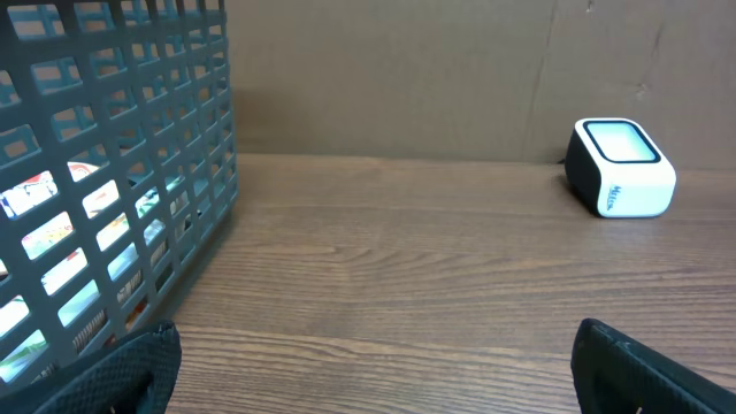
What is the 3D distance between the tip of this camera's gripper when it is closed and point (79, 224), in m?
0.17

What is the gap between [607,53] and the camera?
0.52 m

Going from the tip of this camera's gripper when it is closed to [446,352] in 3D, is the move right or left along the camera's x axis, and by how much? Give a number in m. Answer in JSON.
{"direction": "right", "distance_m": 0.061}

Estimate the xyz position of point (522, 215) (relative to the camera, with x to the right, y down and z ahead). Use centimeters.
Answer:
(19.0, 0.9, 46.4)

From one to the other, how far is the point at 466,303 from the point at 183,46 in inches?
12.04

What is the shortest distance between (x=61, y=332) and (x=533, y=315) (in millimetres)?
326

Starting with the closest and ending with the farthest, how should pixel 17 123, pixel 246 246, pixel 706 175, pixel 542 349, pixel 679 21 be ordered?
pixel 17 123 → pixel 542 349 → pixel 246 246 → pixel 679 21 → pixel 706 175

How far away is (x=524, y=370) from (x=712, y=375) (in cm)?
13.5

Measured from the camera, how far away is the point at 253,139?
0.65 m

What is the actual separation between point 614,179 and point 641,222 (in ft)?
0.22

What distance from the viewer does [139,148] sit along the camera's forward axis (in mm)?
227

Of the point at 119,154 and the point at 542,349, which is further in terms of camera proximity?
the point at 542,349

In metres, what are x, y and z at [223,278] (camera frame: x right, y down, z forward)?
(-0.144, 0.069, 0.366)

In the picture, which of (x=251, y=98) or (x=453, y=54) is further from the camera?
(x=251, y=98)

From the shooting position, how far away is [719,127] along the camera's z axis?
544 millimetres

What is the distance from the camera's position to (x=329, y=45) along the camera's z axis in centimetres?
56.1

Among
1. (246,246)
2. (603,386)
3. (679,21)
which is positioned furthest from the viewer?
(679,21)

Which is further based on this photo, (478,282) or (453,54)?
(453,54)

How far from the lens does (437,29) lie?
53.2 cm

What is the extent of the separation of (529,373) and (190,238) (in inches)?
11.22

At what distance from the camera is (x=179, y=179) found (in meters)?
0.29

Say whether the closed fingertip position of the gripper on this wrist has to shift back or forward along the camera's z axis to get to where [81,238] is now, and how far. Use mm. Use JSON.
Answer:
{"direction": "forward", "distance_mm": 91}

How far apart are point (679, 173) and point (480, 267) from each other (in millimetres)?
421

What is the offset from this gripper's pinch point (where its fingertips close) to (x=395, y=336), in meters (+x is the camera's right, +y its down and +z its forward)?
(0.021, 0.071, 0.210)

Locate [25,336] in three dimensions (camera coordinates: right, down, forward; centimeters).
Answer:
(-14.9, 5.6, 16.0)

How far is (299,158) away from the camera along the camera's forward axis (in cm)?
62.7

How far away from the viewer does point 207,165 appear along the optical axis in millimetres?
329
